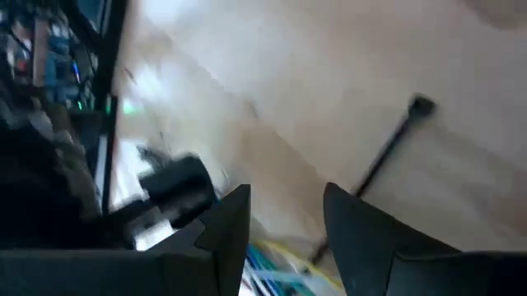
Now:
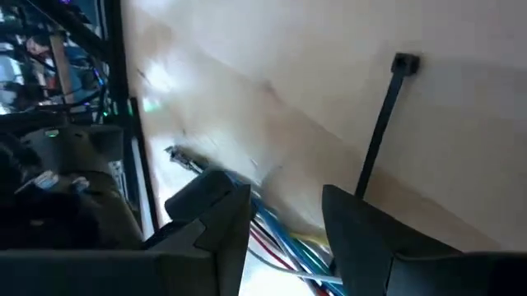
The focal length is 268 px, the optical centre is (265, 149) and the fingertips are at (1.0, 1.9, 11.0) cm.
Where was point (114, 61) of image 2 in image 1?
[106, 56]
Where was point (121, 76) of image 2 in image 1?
[108, 71]
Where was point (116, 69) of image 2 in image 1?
[105, 64]
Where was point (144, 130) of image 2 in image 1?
[117, 129]
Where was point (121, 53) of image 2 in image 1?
[114, 50]
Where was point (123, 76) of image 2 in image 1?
[110, 72]
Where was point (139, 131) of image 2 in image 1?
[112, 129]
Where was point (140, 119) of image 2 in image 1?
[116, 118]
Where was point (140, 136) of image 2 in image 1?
[111, 134]
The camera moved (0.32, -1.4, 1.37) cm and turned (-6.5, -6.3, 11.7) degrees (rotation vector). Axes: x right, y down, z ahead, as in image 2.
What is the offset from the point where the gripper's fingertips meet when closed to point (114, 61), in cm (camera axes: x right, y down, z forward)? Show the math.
Match in image 1: (106, 56)
Lens distortion: small, but the point shifts too little to triangulate reliably
Depth by eye ≈ 28.1 cm
Right of the camera ≈ -16.0 cm
Down from the camera ≈ -9.4 cm
From the fingertips = (right, down, depth) - fingertips = (-16.0, -9.4, 28.1) - (1.0, 1.9, 11.0) = (-17.0, -11.3, 17.1) cm
Is that point where the fingertips would close? no
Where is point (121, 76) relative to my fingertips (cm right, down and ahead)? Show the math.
Match in image 1: (108, 71)
Lens distortion: small
Corrected for the turn = (108, 71) rotated by (6.5, 6.3, -11.7) degrees = (126, 73)
Shift in x = 126 - 121 = 5 px, too small to triangulate
Depth by eye ≈ 28.9 cm
Right of the camera ≈ -15.7 cm
Down from the camera ≈ -8.1 cm
From the fingertips = (right, down, depth) - fingertips = (-15.7, -8.1, 28.9) - (1.0, 1.9, 11.0) = (-16.7, -10.0, 17.9) cm
Is that point where the fingertips would close? no
